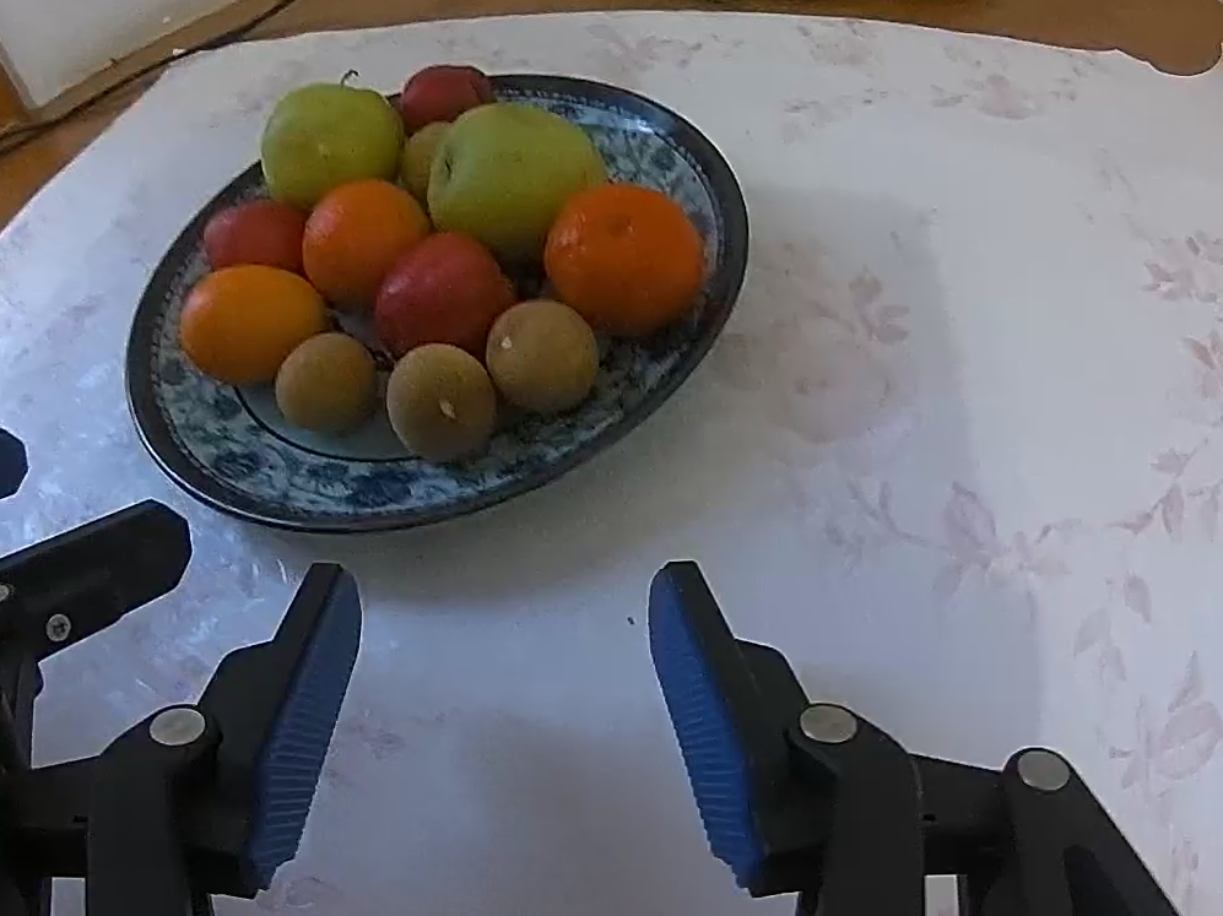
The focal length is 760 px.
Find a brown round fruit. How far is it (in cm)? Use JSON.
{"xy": [442, 407], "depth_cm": 15.5}
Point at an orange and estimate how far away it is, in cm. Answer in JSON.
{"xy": [626, 251], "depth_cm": 15.9}
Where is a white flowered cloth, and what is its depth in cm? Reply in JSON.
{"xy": [1061, 429], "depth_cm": 14.2}
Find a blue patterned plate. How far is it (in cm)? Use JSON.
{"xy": [223, 440], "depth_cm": 18.3}
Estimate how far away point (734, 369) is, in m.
0.175
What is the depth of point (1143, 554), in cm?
11.8
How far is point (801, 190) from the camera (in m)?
0.210
